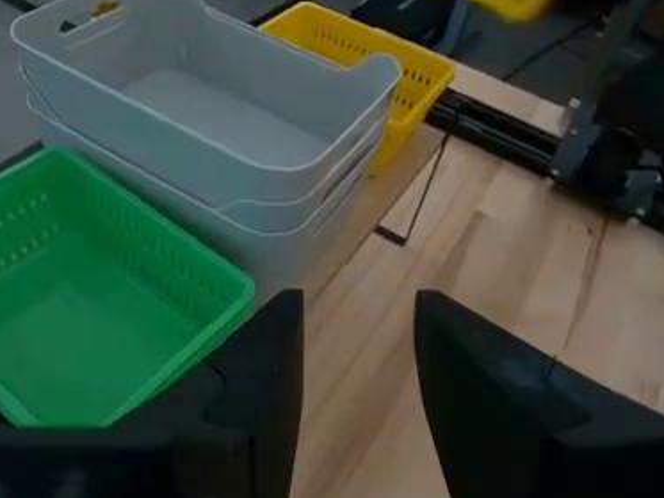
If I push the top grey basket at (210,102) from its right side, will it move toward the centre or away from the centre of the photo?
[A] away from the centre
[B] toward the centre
A

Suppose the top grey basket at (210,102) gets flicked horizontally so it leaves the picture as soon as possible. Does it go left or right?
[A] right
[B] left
B

